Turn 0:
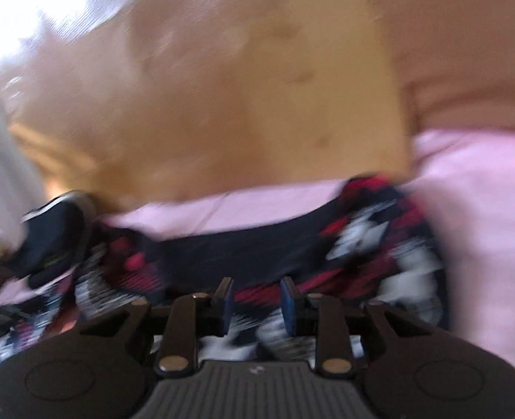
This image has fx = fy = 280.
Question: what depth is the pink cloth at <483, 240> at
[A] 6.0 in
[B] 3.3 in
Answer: A

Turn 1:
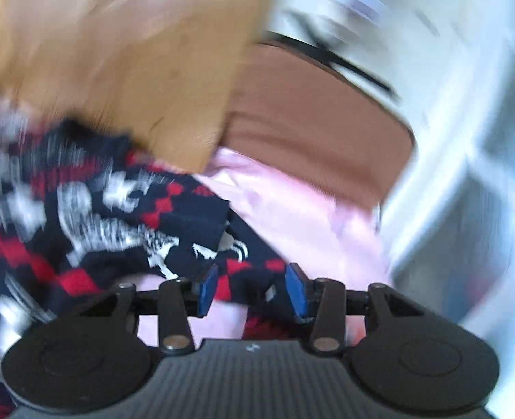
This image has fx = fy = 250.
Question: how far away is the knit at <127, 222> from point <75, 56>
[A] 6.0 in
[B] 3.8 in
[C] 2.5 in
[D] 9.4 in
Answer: D

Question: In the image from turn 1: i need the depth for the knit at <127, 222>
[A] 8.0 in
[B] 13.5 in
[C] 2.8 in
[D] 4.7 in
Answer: A

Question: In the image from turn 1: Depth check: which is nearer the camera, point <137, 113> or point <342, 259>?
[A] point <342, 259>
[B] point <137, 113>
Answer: B

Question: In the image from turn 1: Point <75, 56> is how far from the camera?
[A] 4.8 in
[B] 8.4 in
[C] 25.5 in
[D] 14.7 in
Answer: B

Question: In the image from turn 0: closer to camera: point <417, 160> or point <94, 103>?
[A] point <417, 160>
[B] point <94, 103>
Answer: A

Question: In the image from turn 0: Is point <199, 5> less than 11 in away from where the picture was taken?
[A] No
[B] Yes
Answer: B

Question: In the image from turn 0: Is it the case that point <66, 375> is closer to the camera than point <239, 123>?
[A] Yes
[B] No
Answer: A

